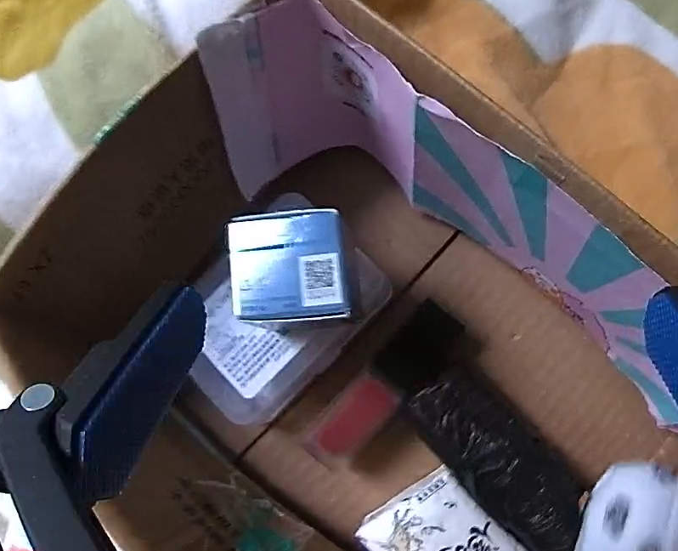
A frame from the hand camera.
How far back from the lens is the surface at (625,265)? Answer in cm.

About 13.5 centimetres.

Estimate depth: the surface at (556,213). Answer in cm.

About 14.6 centimetres.

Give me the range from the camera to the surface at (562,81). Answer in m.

About 0.239 metres.

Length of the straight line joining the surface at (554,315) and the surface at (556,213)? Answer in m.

About 0.083 metres.

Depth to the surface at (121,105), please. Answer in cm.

About 22.6 centimetres.

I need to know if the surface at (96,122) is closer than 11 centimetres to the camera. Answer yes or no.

No.

